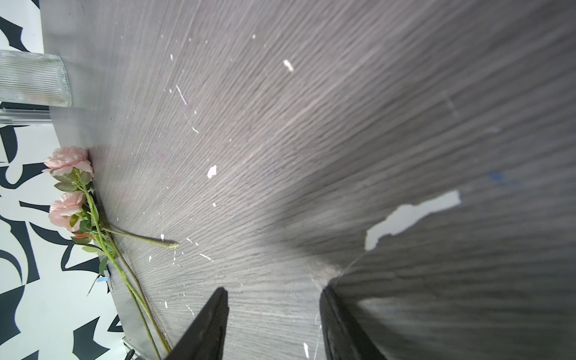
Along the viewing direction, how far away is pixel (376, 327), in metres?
Close to 0.083 metres.
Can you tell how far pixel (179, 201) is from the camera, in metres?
Pixel (179, 201) sits about 0.178 metres away.
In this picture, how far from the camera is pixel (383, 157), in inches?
2.7 inches from the camera.
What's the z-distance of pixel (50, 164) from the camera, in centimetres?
36.3 centimetres.
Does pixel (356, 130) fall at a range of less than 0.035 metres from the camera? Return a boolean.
False
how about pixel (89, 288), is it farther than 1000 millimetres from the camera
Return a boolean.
False
